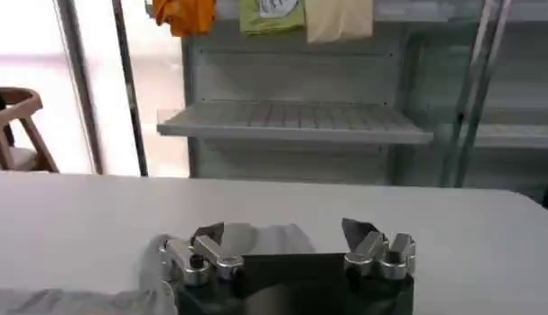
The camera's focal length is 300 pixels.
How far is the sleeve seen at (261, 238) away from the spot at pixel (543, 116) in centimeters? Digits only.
137.7
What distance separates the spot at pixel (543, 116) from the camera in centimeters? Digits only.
115.6
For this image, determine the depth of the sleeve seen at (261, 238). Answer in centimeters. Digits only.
33.1
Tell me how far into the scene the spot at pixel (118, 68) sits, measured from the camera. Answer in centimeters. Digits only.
157.5
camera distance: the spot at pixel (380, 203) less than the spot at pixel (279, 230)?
no
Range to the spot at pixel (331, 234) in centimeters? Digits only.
34.1
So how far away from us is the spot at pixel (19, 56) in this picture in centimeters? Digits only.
164.0
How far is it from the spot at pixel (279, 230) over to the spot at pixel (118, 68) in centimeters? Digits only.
157.6
